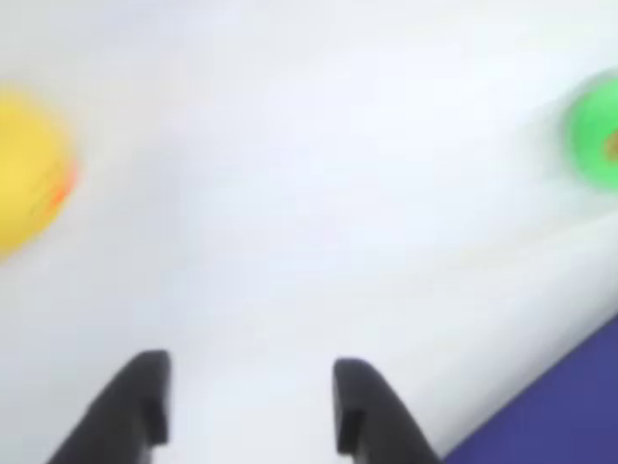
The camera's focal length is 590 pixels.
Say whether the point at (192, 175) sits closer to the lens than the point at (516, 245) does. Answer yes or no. Yes
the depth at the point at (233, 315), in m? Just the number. 0.234
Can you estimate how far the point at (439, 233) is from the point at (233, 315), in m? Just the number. 0.098
